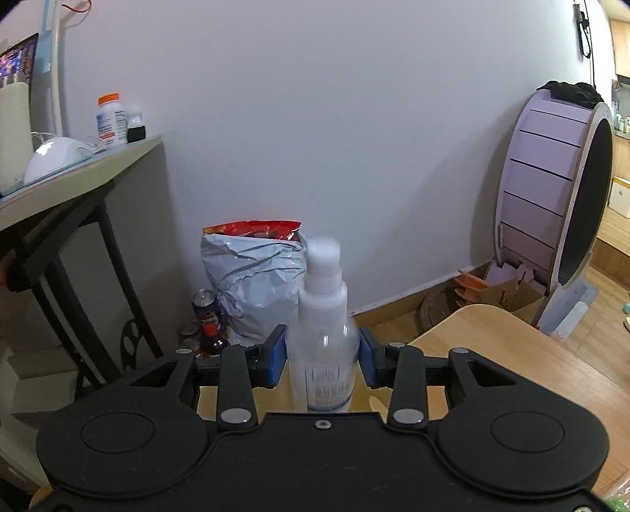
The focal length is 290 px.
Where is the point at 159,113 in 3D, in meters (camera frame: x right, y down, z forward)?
(-0.330, -0.299, 0.475)

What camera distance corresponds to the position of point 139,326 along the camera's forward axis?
20.55 inches

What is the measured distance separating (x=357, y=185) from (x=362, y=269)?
10.67 inches

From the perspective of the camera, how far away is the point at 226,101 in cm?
52.6

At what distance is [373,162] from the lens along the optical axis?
74.3cm

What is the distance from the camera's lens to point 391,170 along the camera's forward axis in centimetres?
78.0

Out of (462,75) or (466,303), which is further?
(466,303)

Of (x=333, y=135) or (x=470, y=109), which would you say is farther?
(x=470, y=109)

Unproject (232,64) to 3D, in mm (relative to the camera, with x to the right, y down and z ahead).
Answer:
(-186, -410, 492)

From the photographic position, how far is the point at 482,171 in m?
0.940

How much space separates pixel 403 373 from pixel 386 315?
994 millimetres

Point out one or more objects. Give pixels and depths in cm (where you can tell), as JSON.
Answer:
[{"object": "clear spray bottle", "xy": [323, 346]}, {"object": "desk", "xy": [79, 173], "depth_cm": 13.0}, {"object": "wooden table", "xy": [512, 354], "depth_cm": 25.4}]

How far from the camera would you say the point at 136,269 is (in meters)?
0.599

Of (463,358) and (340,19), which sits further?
(340,19)

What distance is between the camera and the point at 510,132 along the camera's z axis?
91.9 centimetres

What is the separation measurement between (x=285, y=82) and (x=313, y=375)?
62.6 cm

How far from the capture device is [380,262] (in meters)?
0.922

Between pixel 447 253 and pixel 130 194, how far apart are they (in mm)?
1044
